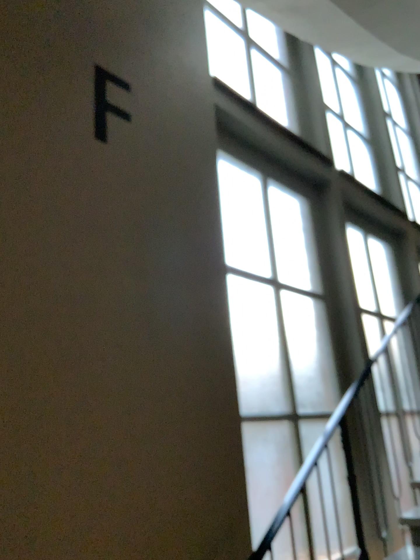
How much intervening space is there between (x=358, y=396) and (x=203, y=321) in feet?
5.29

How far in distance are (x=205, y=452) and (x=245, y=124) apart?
2162mm

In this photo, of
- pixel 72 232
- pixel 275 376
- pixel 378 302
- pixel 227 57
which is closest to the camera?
pixel 72 232

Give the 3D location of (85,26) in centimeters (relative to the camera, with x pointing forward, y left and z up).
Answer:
(217, 56, 113)

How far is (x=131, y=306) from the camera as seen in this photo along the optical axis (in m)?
1.95

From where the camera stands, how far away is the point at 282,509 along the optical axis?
76.8 inches

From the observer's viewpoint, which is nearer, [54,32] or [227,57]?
[54,32]

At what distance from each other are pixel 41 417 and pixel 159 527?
2.07ft

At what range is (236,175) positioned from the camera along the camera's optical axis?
334cm

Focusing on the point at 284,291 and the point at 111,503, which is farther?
the point at 284,291

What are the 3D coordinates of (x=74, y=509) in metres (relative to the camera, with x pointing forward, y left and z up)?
(1.53, 0.43, -0.76)

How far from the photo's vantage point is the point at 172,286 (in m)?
2.16

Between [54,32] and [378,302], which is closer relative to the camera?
[54,32]

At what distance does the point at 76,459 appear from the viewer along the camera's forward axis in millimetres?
1584

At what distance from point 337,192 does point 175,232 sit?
7.71ft

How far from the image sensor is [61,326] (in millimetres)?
1679

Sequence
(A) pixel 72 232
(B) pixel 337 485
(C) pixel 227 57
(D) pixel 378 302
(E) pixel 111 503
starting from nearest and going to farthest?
(E) pixel 111 503 → (A) pixel 72 232 → (B) pixel 337 485 → (C) pixel 227 57 → (D) pixel 378 302

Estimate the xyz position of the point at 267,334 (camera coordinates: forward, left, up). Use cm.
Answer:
(310, -38, -39)

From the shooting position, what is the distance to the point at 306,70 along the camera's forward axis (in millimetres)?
4285

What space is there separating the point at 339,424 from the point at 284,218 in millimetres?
1671

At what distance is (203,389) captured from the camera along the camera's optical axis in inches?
83.9

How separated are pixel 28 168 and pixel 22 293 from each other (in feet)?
1.57

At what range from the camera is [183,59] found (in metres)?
2.74
